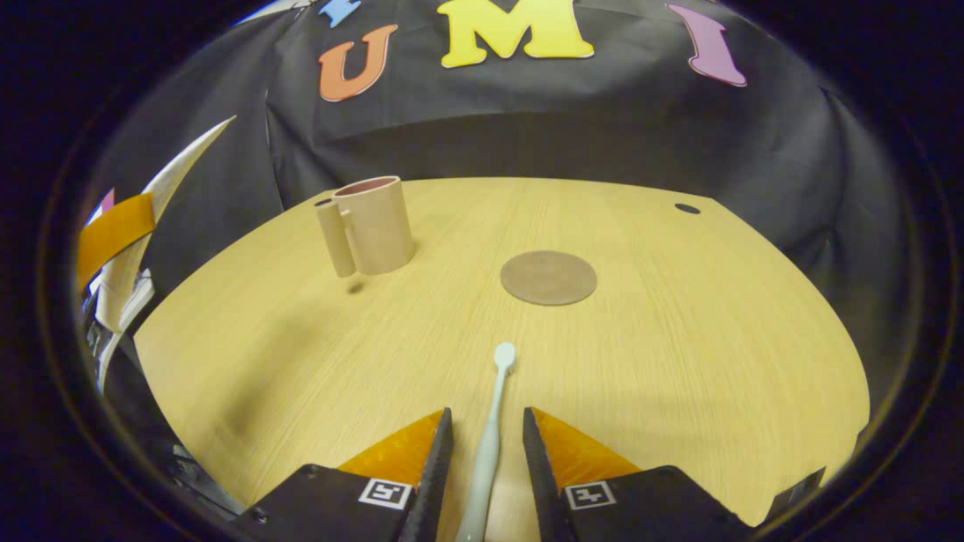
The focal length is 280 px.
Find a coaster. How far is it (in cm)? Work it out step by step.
Position in the image: (548, 277)
Endpoints: (500, 278), (597, 278)
Apparent size = 597 - 500 = 97 px
True size ≈ 9.6 cm
Depth = focal length * true size / apparent size = 280 * 9.6 / 97 = 27.7 cm
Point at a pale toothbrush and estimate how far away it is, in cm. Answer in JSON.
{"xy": [484, 461], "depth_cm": 12.2}
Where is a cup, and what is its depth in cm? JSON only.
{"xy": [371, 225], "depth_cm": 25.5}
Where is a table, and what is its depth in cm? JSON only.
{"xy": [676, 364], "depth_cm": 16.9}
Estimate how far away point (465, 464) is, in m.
0.128
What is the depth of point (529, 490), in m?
0.113
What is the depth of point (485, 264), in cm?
29.5
